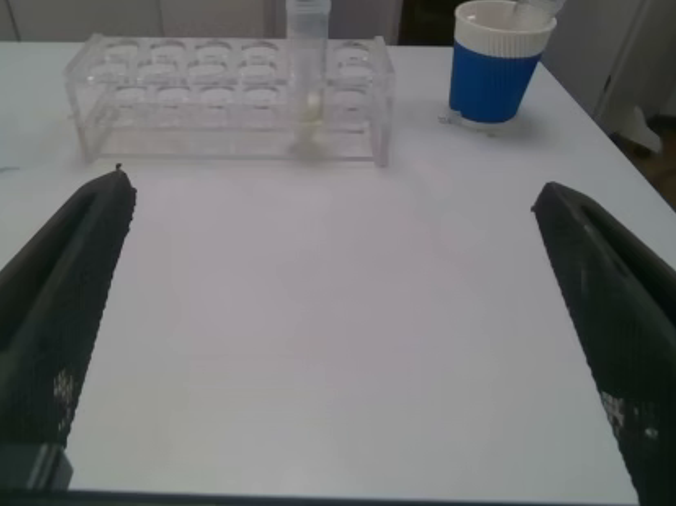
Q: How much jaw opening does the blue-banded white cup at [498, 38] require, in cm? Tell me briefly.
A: The real width of the blue-banded white cup at [498, 38] is roughly 6.3cm.
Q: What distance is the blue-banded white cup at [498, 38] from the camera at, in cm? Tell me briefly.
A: Relative to the camera, the blue-banded white cup at [498, 38] sits at a depth of 40.0cm.
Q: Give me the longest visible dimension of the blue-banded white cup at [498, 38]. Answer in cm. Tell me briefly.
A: The longest side of the blue-banded white cup at [498, 38] is approximately 10.5cm.
